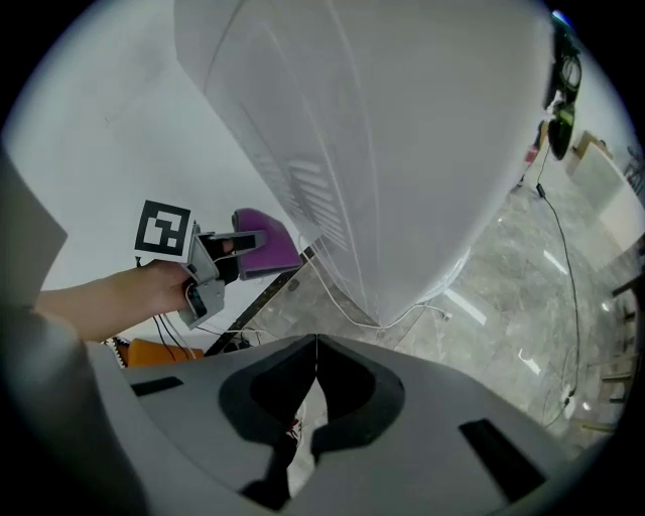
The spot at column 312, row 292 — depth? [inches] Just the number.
30

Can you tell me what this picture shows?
A fisheye view past a gripper's black jaws shows a large pale surface, a hand with a device and a purple item beside a black-and-white marker, and a shiny grey floor with cables.

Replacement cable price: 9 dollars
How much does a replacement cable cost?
9 dollars

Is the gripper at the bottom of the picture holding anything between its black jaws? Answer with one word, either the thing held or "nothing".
nothing

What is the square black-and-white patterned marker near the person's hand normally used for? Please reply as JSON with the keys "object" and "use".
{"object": "square black-and-white marker", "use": "letting a camera track position and orientation"}

